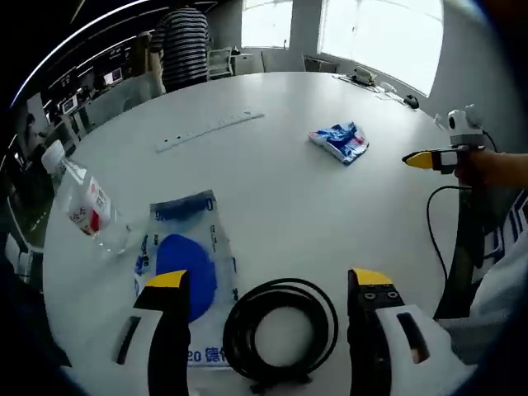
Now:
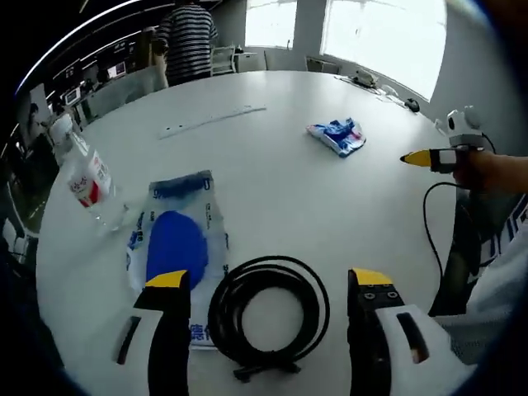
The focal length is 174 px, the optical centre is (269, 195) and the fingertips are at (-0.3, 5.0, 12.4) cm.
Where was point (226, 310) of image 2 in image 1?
[239, 334]
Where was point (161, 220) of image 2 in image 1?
[165, 244]
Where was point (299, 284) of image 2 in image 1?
[309, 303]
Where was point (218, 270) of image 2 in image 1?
[228, 294]
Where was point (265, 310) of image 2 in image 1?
[276, 328]
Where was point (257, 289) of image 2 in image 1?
[268, 309]
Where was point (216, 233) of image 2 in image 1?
[223, 256]
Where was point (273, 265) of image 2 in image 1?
[283, 286]
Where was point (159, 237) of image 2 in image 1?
[165, 261]
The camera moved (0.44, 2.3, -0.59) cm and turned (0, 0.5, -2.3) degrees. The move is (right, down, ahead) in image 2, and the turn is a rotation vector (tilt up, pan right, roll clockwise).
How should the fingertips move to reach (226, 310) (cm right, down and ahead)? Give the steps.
Match in image 1: (239, 334)
Lens distortion: too large to triangulate
Estimated depth: about 13.0 cm
Right of the camera: about -3.9 cm
Down from the camera: about 10.5 cm
Offset = (right, down, depth) - fingertips = (-3.9, 10.5, 13.0) - (-0.3, 5.0, 12.4) = (-3.6, 5.5, 0.6) cm
Between the fingers? no
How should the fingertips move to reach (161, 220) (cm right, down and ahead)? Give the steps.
Match in image 1: (165, 244)
Lens distortion: too large to triangulate
Estimated depth: about 18.6 cm
Right of the camera: about -13.5 cm
Down from the camera: about 3.1 cm
Offset = (right, down, depth) - fingertips = (-13.5, 3.1, 18.6) - (-0.3, 5.0, 12.4) = (-13.2, -1.9, 6.2) cm
Between the fingers? no
